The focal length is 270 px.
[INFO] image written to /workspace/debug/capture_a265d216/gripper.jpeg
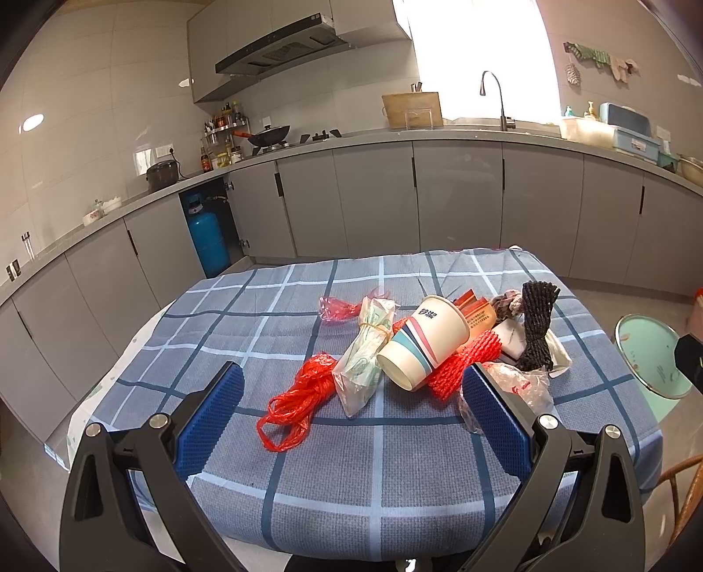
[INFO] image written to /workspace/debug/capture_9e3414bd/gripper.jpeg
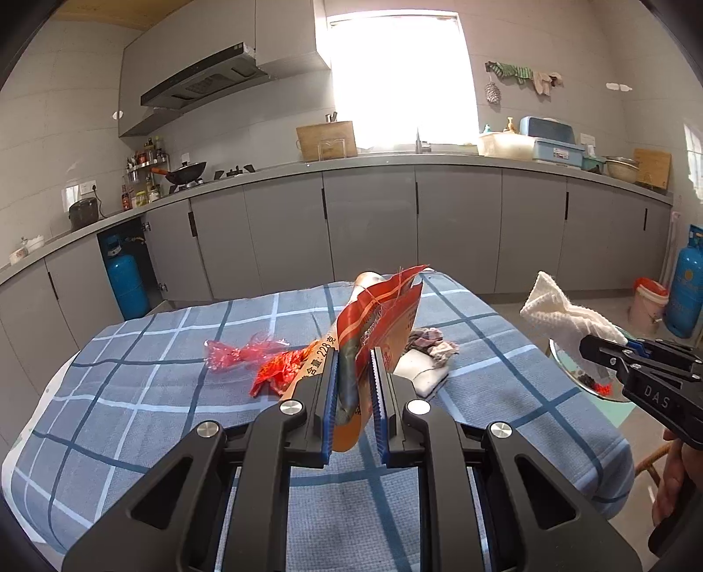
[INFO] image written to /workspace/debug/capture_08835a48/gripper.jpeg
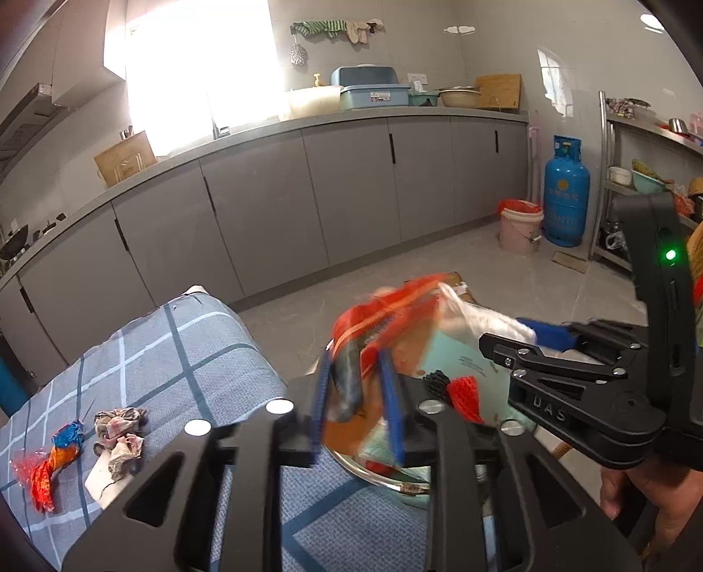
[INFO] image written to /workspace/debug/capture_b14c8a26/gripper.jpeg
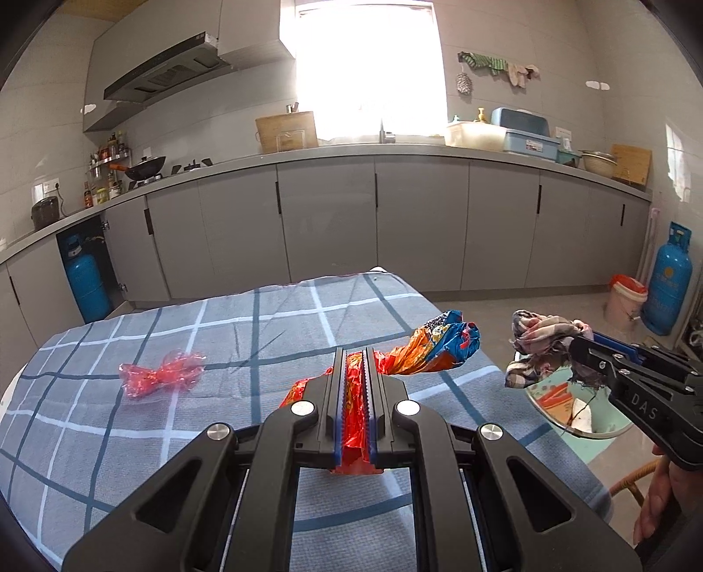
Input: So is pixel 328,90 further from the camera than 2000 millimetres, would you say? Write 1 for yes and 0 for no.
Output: 0
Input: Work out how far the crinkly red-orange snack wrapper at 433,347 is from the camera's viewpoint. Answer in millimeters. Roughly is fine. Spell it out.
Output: one hundred fifty-seven millimetres
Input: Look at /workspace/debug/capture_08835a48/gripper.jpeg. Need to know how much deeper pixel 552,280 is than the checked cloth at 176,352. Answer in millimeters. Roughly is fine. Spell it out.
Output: seven hundred sixty-three millimetres
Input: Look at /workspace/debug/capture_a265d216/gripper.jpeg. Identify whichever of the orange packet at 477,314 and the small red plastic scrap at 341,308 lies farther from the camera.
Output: the small red plastic scrap
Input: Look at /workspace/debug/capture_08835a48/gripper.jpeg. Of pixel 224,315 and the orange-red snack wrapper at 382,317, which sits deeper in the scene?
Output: pixel 224,315
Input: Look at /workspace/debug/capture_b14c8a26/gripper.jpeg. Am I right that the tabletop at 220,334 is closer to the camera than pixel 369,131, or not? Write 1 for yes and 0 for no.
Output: 1
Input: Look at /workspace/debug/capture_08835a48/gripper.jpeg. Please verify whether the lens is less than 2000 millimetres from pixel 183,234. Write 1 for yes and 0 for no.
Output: 1
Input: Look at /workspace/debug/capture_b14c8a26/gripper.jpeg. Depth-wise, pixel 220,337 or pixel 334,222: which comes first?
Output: pixel 220,337
